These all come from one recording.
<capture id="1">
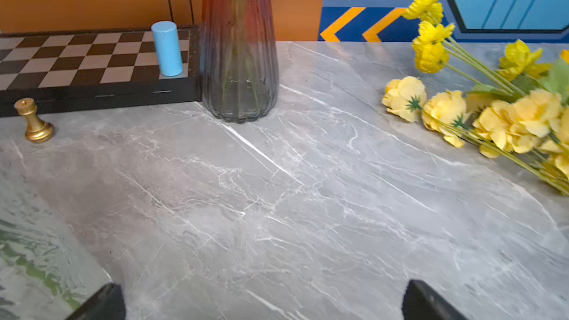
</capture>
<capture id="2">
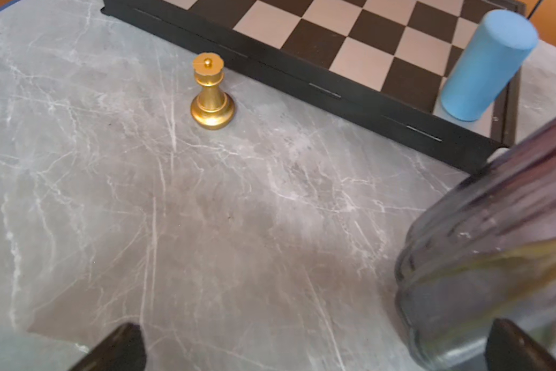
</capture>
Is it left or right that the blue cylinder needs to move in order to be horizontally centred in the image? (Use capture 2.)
left
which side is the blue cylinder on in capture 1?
left
